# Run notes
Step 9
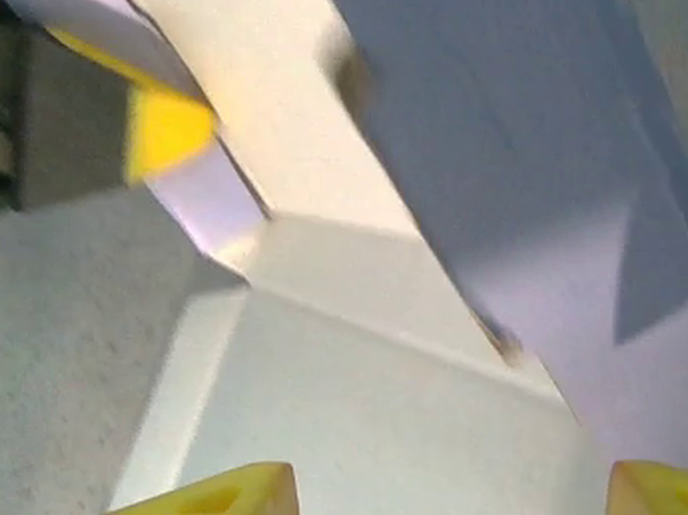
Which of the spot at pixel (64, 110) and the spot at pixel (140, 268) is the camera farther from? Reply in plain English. It's the spot at pixel (140, 268).
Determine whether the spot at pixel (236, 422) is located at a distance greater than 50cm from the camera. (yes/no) No
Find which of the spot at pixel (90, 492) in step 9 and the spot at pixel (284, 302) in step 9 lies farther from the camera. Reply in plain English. The spot at pixel (90, 492) in step 9 is farther.
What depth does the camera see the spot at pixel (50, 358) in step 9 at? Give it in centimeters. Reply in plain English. 42.9cm.
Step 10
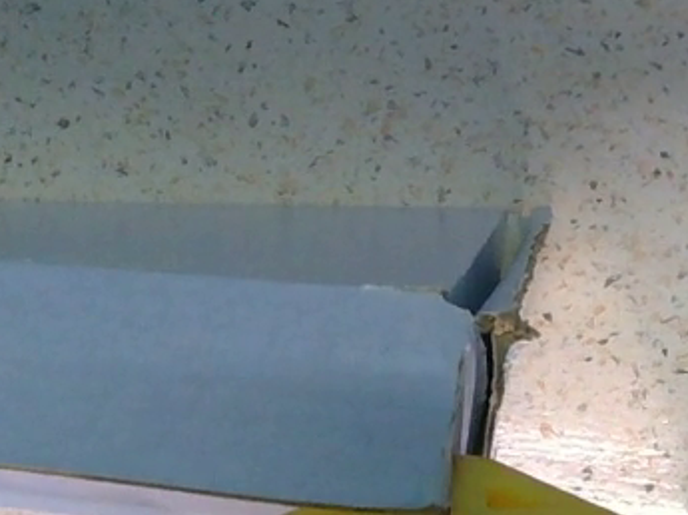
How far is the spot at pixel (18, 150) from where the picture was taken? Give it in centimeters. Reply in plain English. Maybe 26.0cm.
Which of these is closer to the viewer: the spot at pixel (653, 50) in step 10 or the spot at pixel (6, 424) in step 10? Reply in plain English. Pretty sure it's the spot at pixel (6, 424) in step 10.
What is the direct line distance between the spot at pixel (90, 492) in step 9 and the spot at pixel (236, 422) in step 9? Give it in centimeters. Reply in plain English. roughly 9.4cm
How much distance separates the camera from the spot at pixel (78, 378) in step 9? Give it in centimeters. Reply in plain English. Its depth is about 40.1cm.
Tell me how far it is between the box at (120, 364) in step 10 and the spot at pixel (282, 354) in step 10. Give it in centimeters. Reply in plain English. I'd say 2.0cm.
